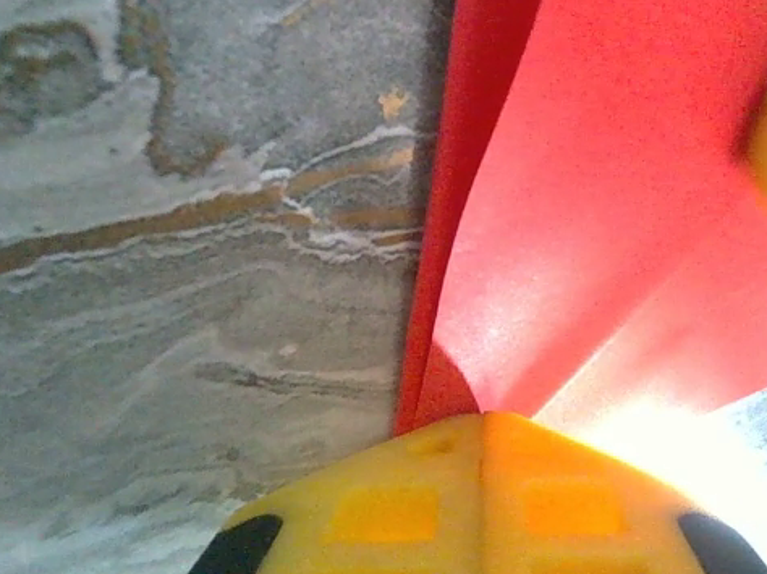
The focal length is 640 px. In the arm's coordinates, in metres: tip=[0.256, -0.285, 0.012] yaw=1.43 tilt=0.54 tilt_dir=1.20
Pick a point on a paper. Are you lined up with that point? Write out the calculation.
Paper: pixel (620, 146)
Going straight down, the gripper lands at: (470, 443)
Error right in the image ~ 0.020 m
Error up in the image ~ 0.045 m
Image right, in the arm's axes = (cos(yaw), sin(yaw)) = (cos(1.43), sin(1.43)) = (0.140, 0.990)
Image up, in the arm's axes = (-sin(yaw), cos(yaw)) = (-0.990, 0.140)
Move = error right * image right + error up * image up = 0.020 * (0.140, 0.990) + 0.045 * (-0.990, 0.140) = (-0.042, 0.026) m
Target = tip + move = (0.256, -0.285) + (-0.042, 0.026) = (0.214, -0.259) m
Length of the move = sqrt((-0.042)**2 + 0.026**2) = 0.049 m
Lined up (within 0.02 m)? 0.049 >= 0.02, so no
